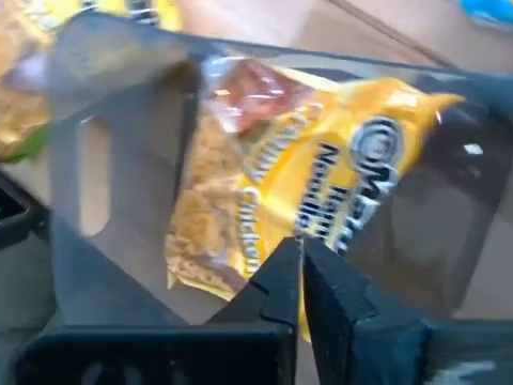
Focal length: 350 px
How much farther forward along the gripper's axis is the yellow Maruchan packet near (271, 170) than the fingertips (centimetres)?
4.1 cm.
